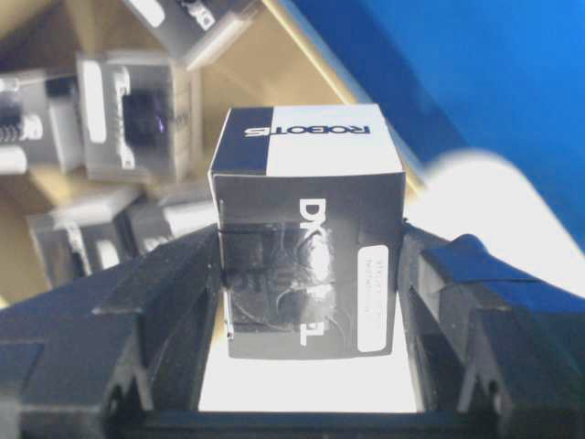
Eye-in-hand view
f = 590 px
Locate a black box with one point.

x=310, y=230

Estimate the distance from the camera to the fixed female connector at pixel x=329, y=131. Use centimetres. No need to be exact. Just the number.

not visible

